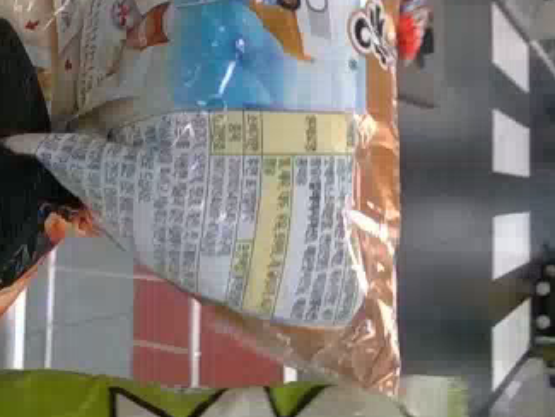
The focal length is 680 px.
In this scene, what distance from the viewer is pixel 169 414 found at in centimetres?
23.6

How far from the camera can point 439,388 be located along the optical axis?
0.221 m

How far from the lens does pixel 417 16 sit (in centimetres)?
117.6

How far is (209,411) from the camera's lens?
234 millimetres
